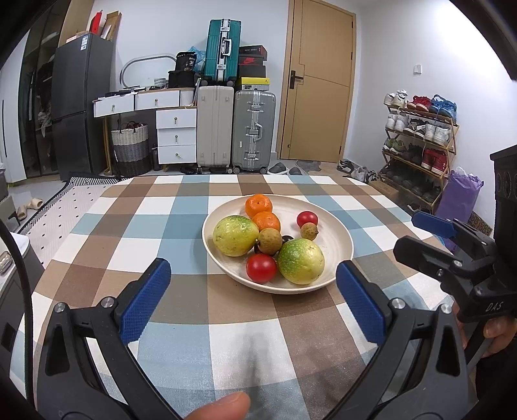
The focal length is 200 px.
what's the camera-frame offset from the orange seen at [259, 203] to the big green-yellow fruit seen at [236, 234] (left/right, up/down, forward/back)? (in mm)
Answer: 31 to the left, 37 down, 97 back
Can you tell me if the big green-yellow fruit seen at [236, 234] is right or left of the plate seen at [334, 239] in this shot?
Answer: left
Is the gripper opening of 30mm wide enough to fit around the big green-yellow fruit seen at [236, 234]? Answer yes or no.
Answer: No.
